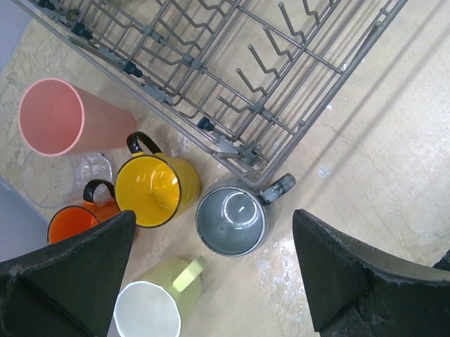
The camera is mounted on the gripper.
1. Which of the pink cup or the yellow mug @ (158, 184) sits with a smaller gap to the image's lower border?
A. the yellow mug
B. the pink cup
A
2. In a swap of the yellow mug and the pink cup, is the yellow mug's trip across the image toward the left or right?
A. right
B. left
B
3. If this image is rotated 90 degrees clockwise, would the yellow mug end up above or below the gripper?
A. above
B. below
A
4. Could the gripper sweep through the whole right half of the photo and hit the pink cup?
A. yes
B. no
B
